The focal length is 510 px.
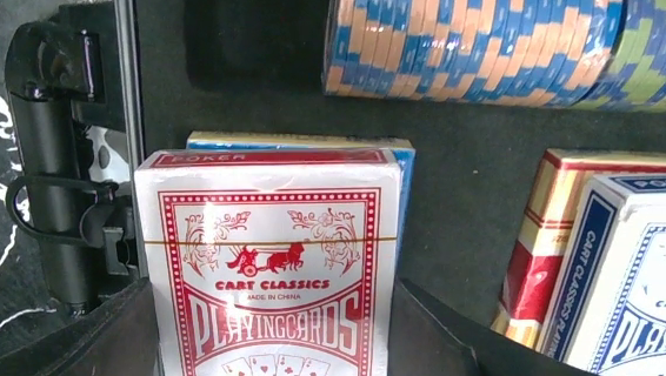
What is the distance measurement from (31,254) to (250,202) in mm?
155

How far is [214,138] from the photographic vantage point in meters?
0.14

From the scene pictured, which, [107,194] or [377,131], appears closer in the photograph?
[377,131]

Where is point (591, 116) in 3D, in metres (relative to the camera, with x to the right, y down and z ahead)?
(0.074, -0.020, 0.157)

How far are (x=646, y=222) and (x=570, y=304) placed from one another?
0.04m

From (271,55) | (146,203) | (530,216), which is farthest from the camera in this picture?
(530,216)

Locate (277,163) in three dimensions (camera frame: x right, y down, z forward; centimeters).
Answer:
(-1.4, -0.6, 12.3)

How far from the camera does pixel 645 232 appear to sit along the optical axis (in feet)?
0.46

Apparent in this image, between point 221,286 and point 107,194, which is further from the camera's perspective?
point 107,194

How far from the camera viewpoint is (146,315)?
120mm

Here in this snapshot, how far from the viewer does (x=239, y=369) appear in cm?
14.0

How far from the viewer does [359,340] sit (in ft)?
0.46

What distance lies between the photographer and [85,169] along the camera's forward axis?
0.20 metres

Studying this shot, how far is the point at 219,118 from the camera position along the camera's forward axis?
0.15 meters

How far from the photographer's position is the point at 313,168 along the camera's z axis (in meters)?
0.12

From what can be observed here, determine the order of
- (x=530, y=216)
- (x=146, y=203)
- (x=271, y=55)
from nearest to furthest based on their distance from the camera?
(x=146, y=203) → (x=271, y=55) → (x=530, y=216)

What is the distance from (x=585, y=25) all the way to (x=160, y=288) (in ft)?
0.40

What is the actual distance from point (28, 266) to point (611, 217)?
23.1cm

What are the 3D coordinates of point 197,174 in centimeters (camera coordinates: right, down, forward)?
(-3.3, -0.3, 12.0)

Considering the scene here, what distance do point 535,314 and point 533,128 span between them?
0.06m

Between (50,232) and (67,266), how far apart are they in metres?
0.02

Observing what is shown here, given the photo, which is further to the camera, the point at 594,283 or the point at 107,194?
the point at 107,194

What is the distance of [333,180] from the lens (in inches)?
4.83
